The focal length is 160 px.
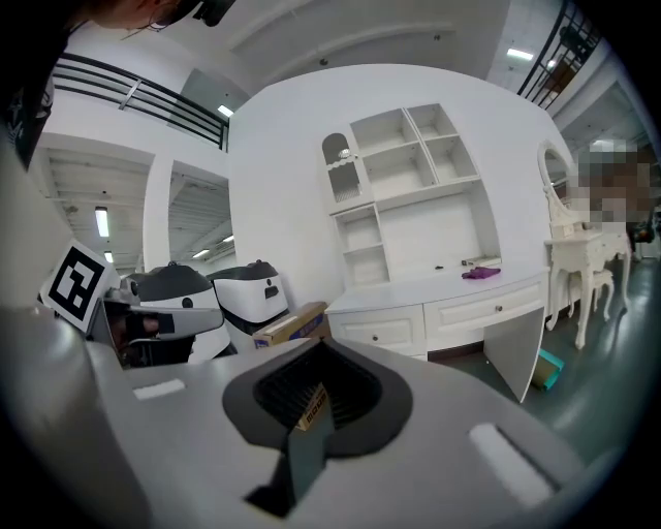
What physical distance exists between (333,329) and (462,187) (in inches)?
45.04

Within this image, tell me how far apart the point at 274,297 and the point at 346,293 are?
564mm

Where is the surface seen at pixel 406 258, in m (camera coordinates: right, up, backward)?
(0.561, 0.018, -1.050)

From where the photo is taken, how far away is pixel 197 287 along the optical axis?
1.842 feet

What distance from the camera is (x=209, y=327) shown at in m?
0.131

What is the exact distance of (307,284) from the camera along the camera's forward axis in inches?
51.96

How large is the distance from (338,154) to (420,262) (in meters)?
0.945

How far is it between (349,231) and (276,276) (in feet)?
2.254

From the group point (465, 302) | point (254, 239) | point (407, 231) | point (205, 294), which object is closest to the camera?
point (465, 302)

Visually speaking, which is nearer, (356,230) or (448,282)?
(448,282)

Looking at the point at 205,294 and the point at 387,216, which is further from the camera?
the point at 387,216

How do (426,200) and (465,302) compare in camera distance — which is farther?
(426,200)

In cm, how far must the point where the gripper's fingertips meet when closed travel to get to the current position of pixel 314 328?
95.3

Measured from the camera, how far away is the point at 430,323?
498 millimetres

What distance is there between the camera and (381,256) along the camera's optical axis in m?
1.115

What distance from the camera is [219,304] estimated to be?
88.9 centimetres

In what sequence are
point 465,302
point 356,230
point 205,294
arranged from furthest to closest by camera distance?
point 356,230
point 205,294
point 465,302

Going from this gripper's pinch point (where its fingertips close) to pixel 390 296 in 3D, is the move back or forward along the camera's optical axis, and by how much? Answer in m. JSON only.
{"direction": "forward", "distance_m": 0.544}

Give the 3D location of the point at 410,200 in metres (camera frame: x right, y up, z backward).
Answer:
(0.560, 0.411, -0.951)

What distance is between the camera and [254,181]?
60.19 inches

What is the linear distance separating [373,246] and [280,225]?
90.3 cm

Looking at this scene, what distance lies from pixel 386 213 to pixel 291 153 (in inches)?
42.54

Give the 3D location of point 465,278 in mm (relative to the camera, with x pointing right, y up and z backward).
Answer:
(644, -81, -592)

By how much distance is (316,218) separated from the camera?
1258 mm

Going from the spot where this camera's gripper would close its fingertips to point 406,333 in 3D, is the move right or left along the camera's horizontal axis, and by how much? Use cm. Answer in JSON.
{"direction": "right", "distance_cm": 30.8}

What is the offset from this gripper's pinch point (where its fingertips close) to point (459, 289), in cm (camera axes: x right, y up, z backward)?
(51.3, -5.7, -38.8)

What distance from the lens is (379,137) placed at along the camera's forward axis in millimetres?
1031
